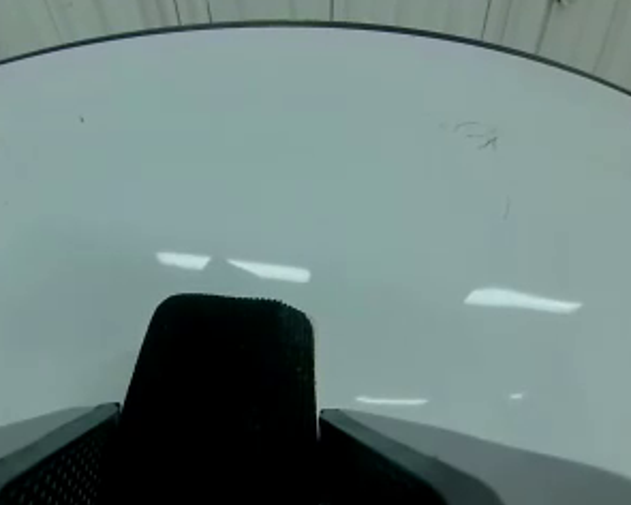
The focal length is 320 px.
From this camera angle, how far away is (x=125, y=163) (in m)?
0.187

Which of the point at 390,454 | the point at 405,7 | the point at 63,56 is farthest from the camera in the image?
the point at 405,7

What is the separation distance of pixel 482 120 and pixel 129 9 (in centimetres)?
168.5

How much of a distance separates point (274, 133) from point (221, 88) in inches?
3.61

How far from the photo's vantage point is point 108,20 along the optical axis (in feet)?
3.780

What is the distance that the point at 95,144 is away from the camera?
19.8 cm

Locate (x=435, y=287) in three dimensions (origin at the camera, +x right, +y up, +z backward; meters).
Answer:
(0.057, -0.016, -0.156)

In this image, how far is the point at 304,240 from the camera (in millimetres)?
163

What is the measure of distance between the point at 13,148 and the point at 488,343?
362 mm

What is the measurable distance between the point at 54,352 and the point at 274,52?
357 millimetres

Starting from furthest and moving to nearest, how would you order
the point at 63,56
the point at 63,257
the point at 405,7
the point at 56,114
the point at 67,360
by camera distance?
the point at 405,7 → the point at 63,56 → the point at 56,114 → the point at 63,257 → the point at 67,360

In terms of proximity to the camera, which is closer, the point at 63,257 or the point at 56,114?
the point at 63,257

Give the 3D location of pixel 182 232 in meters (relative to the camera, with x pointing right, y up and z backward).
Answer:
(-0.067, 0.011, -0.156)

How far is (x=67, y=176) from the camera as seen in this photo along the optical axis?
0.174 metres

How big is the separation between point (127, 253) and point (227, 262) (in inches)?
2.07

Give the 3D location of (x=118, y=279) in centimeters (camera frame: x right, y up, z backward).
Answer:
(-9.2, -1.3, -13.3)

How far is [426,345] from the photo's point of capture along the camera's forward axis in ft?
0.452

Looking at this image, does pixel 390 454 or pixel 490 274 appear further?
pixel 490 274

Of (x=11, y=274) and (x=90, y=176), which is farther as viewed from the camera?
(x=90, y=176)

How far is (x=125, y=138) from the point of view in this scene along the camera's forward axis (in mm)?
206

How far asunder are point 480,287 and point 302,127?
6.12 inches

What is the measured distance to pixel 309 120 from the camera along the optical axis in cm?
23.7

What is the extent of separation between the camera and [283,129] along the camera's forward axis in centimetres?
22.6
